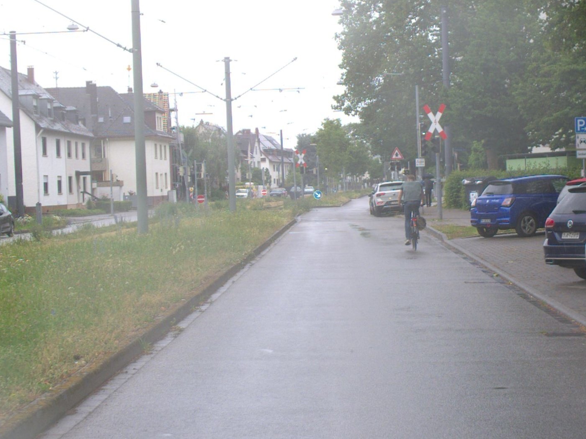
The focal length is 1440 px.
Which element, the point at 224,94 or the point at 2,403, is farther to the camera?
the point at 224,94

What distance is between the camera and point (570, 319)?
1647 cm

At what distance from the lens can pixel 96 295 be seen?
16.1 m

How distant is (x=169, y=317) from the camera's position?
621 inches

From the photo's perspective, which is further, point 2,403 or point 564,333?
point 564,333

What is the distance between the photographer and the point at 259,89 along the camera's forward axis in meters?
62.7

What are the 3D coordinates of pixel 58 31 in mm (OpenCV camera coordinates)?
(-6277, -4996, 38259)

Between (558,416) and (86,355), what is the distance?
409 centimetres

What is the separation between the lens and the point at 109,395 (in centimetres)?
1094

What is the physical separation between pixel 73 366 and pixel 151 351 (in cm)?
218

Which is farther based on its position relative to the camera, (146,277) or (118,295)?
(146,277)

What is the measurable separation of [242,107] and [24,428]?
2139 inches

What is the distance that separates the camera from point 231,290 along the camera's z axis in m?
21.3

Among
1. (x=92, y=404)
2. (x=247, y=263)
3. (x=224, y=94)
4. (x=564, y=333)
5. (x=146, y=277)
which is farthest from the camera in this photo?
(x=224, y=94)

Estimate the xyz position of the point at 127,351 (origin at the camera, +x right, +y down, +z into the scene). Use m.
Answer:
(-1.42, 1.12, 12.28)

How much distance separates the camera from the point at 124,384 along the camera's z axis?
1136cm

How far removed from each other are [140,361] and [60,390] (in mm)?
2766

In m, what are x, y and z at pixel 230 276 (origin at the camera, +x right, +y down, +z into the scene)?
(-0.98, 0.89, 22.49)

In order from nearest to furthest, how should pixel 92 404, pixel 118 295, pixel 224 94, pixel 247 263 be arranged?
pixel 92 404
pixel 118 295
pixel 247 263
pixel 224 94

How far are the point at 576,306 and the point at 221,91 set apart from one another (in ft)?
150

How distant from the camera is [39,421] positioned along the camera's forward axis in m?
8.88

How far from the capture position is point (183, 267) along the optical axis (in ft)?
68.7

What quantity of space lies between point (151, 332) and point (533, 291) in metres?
8.05
